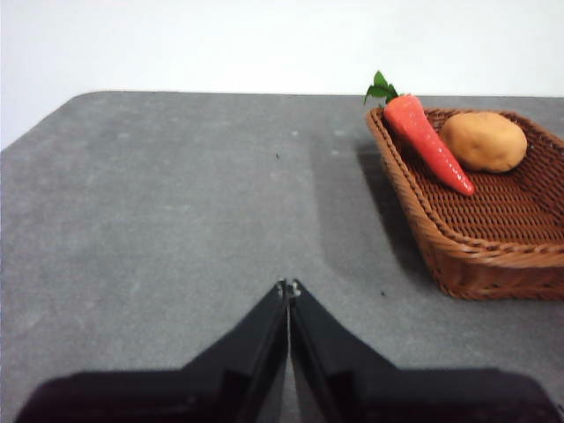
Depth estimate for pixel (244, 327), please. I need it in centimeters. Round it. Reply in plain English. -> 10 cm.
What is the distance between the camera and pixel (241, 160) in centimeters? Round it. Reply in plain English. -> Around 49 cm.
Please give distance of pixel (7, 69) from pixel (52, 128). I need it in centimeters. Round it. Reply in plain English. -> approx 23 cm
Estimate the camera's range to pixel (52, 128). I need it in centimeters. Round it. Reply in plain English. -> Around 55 cm.
